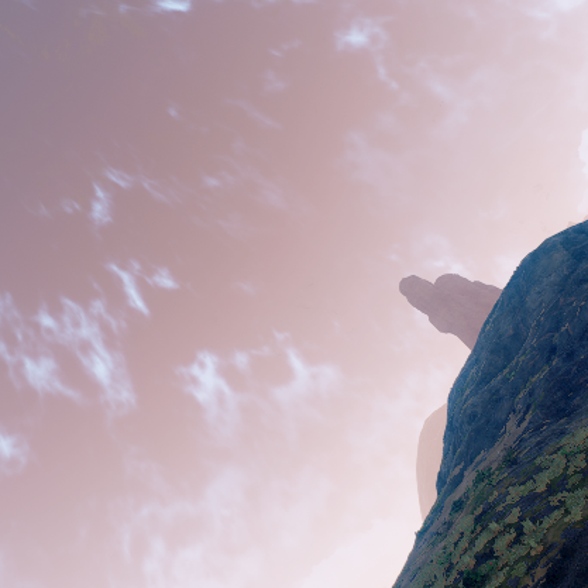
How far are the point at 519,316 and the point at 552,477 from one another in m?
28.6

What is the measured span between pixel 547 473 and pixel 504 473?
4.43m

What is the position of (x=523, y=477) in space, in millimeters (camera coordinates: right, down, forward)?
(9931, 7916, 18081)

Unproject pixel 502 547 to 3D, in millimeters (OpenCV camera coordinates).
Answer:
(7011, 8489, 13930)

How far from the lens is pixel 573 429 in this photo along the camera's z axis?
20.3 m

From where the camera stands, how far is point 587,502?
39.4ft

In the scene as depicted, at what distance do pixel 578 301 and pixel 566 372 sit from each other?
26.3ft

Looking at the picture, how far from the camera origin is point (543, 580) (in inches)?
411

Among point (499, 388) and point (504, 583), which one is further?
point (499, 388)

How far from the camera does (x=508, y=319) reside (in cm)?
4486

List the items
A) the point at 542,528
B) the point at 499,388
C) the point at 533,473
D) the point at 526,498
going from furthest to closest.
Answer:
the point at 499,388 → the point at 533,473 → the point at 526,498 → the point at 542,528

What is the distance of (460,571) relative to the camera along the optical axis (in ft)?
51.4

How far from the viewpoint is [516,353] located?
129 feet

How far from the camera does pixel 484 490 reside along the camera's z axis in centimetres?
2050

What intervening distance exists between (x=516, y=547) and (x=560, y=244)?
1453 inches

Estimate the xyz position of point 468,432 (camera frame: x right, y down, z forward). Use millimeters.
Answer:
(14901, 11776, 36099)

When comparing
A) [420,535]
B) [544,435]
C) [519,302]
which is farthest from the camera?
[519,302]

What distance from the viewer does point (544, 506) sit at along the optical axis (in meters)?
14.4

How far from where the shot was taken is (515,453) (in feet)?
73.4

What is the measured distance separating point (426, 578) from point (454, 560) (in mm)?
2360

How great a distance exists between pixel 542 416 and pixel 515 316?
787 inches

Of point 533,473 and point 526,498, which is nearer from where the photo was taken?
point 526,498

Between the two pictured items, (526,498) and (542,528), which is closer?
(542,528)
